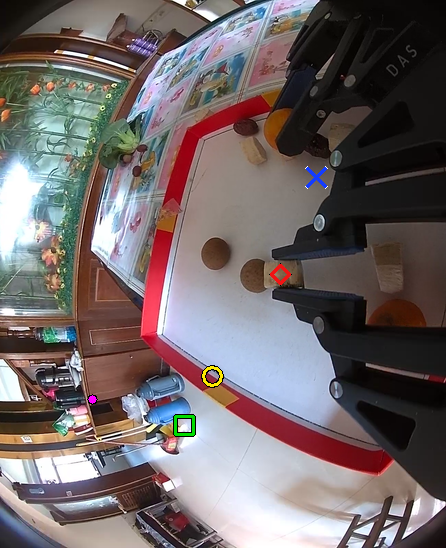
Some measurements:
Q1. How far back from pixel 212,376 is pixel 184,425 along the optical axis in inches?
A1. Approximately 50.6 inches

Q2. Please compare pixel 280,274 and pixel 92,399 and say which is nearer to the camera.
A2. Pixel 280,274

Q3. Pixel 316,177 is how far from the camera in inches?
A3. Approximately 5.1 inches

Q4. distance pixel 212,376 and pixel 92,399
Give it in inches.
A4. Approximately 59.6 inches

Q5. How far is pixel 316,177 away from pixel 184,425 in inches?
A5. Approximately 76.6 inches

